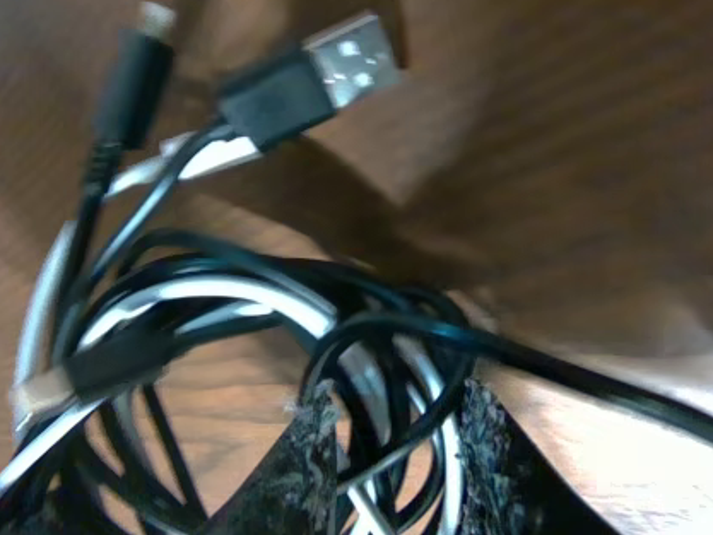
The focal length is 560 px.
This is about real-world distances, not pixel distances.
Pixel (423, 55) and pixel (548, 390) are 67 millimeters apart.
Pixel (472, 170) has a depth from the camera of 97 millimeters.
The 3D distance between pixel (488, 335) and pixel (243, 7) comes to 79 millimeters.
